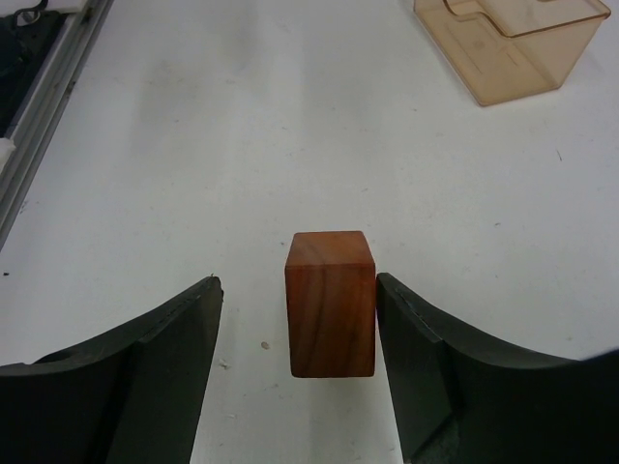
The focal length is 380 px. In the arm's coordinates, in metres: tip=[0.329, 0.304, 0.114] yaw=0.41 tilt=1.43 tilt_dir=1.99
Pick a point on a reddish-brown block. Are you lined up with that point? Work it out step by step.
Reddish-brown block: at (330, 302)
Where the gripper would land if lowered vertically: (298, 284)
Offset right in the image ≈ 0.013 m
Offset up in the image ≈ -0.013 m
Image right, in the arm's axes = (cos(yaw), sin(yaw)) = (cos(0.41), sin(0.41)) = (0.917, 0.399)
Image up, in the arm's axes = (-sin(yaw), cos(yaw)) = (-0.399, 0.917)
Move = offset right · image right + offset up · image up = 0.013 · (0.917, 0.399) + (-0.013) · (-0.399, 0.917) = (0.017, -0.007) m
Target = tip + move = (0.329, 0.304) + (0.017, -0.007) = (0.346, 0.297) m
Distance to move = √(0.017² + (-0.007)²) = 0.018 m
Lined up (within 0.02 m)? 0.018 < 0.02, so yes
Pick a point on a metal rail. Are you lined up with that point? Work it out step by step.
Metal rail: at (48, 97)
Where the gripper would land if lowered vertically: (298, 284)
Offset right in the image ≈ -0.259 m
Offset up in the image ≈ 0.254 m
Image right, in the arm's axes = (cos(yaw), sin(yaw)) = (cos(0.41), sin(0.41)) = (0.917, 0.399)
Image up, in the arm's axes = (-sin(yaw), cos(yaw)) = (-0.399, 0.917)
Move = offset right · image right + offset up · image up = -0.259 · (0.917, 0.399) + 0.254 · (-0.399, 0.917) = (-0.339, 0.130) m
Target = tip + move = (0.329, 0.304) + (-0.339, 0.130) = (-0.010, 0.434) m
Distance to move = √((-0.339)² + 0.130²) = 0.363 m
Lined up (within 0.02 m)? 0.363 ≥ 0.02, so no
